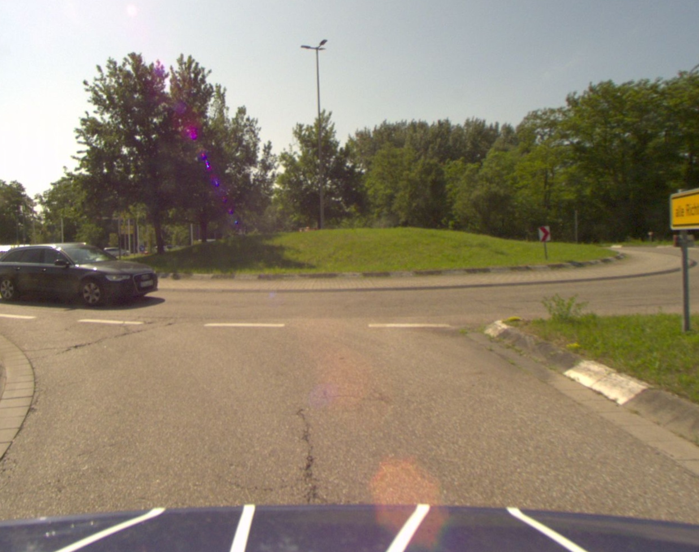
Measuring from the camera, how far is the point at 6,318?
10247 millimetres

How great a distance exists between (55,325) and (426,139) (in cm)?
7761

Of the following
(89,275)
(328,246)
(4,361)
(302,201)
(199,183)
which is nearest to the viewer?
(4,361)

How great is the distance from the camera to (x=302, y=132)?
119 feet

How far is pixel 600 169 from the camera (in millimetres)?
52105

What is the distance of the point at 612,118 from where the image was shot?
53610 millimetres

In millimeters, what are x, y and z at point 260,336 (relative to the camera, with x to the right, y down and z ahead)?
(-1623, 1053, 8865)

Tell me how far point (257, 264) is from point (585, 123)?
42.2m

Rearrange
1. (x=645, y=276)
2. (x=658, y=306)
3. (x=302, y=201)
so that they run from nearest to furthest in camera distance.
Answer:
(x=658, y=306), (x=645, y=276), (x=302, y=201)

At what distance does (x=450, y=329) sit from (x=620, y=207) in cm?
4376

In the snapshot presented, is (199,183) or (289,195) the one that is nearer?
(199,183)

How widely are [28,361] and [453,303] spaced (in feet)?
29.9

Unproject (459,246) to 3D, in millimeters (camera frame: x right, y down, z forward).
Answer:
(4207, -1237, 22395)

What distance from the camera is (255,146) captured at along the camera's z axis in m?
34.1

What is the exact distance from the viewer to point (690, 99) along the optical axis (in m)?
45.2

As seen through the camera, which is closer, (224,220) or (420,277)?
(420,277)

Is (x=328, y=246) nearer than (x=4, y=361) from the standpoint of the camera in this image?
No

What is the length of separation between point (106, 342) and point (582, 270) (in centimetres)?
1554

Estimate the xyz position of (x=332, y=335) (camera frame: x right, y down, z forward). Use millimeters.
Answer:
(-387, 1013, 9059)

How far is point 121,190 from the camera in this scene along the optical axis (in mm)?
21731

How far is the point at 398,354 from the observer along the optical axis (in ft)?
25.2

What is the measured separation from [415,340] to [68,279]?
811cm

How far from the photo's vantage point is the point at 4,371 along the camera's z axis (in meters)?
6.18
